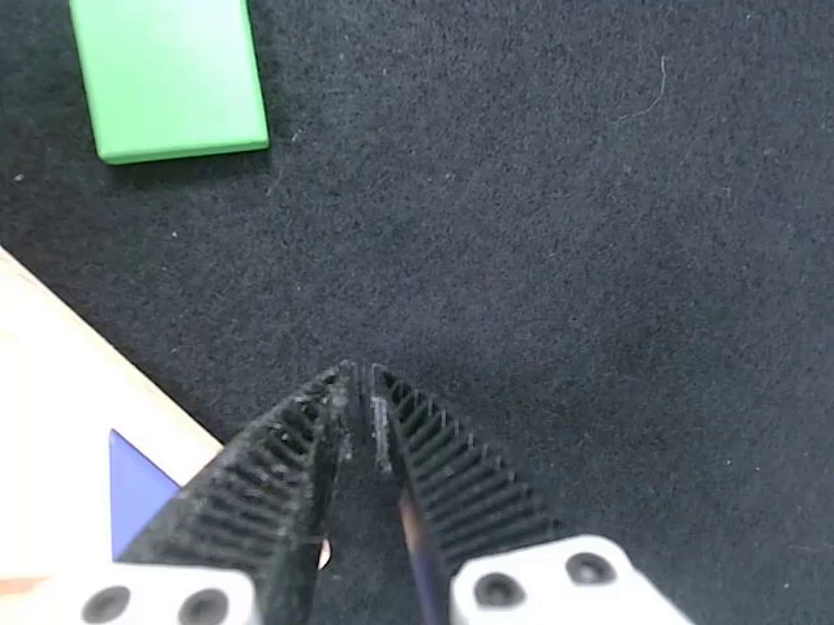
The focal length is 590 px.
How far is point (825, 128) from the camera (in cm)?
18.0
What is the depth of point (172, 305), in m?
0.139
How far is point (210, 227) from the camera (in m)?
0.140
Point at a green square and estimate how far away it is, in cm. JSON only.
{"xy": [171, 78], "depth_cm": 12.7}
